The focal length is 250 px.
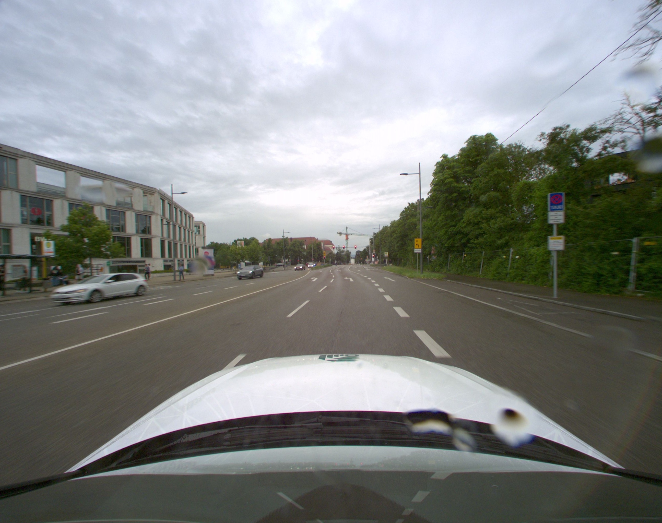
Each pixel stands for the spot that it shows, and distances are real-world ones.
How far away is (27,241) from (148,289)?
27448mm

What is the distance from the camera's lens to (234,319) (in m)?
6.76

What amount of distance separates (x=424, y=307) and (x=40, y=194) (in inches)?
1781

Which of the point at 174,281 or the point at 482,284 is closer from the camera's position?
the point at 482,284

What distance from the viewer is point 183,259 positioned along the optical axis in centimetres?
6046

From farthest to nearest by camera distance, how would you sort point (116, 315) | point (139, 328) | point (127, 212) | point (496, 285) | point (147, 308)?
point (127, 212) → point (496, 285) → point (147, 308) → point (116, 315) → point (139, 328)

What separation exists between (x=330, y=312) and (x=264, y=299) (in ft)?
12.6

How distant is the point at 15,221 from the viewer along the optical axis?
2778 cm

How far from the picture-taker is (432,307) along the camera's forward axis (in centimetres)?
830

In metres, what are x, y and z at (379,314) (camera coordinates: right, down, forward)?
(1.31, 1.60, 7.38)

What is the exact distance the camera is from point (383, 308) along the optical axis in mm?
8297

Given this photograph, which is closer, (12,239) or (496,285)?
(496,285)

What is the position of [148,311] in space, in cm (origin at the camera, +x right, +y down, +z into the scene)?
(-628, 172, 832)

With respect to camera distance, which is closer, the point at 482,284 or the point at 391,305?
the point at 391,305

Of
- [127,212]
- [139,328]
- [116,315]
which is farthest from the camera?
[127,212]

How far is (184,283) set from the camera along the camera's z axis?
85.3 ft

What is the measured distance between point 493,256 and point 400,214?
108 ft

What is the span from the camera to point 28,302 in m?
13.8

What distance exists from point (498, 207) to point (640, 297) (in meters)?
12.5

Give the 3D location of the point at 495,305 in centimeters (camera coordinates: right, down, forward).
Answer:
(553, 154, 857)

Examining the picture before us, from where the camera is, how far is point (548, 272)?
12355 millimetres

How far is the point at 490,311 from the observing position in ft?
25.1

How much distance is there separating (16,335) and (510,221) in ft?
73.9
